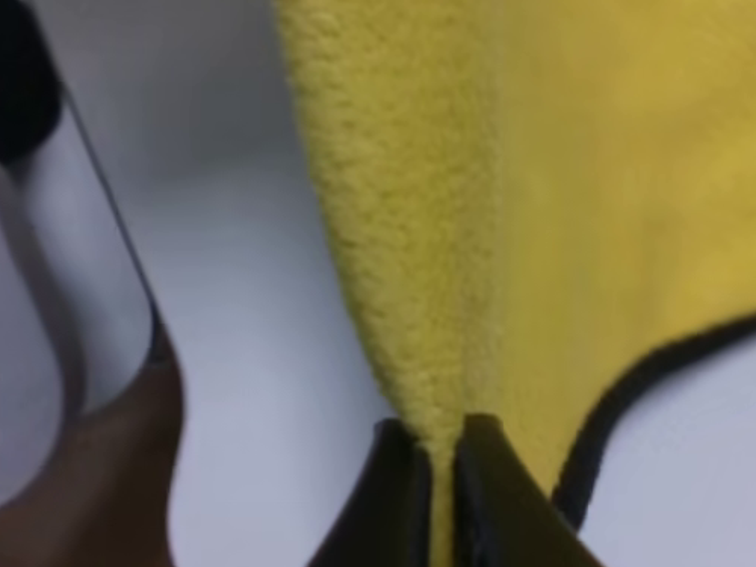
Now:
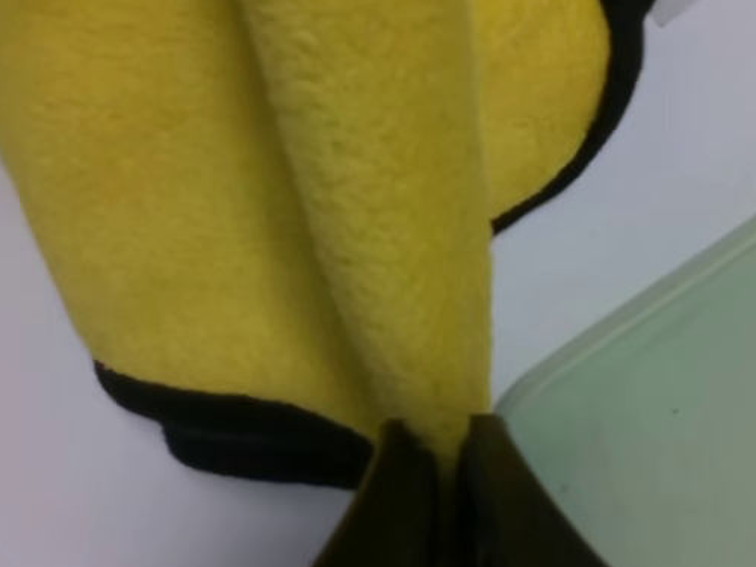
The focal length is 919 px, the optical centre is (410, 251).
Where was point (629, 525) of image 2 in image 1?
out of view
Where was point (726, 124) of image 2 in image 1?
out of view
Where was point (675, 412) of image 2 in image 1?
out of view
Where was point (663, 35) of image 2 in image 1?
out of view
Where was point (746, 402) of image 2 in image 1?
out of view
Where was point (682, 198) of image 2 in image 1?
out of view
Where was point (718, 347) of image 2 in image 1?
out of view
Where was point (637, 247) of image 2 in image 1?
out of view
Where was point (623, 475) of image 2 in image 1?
out of view
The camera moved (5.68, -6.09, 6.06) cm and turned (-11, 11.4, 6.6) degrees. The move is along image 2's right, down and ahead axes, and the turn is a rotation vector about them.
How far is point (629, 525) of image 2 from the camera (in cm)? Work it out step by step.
Match in image 1: out of view, so can't triangulate
Depth by eye ≈ 27.2 cm
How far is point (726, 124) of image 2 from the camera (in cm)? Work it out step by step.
Match in image 1: out of view, so can't triangulate
Depth by eye ≈ 24.1 cm
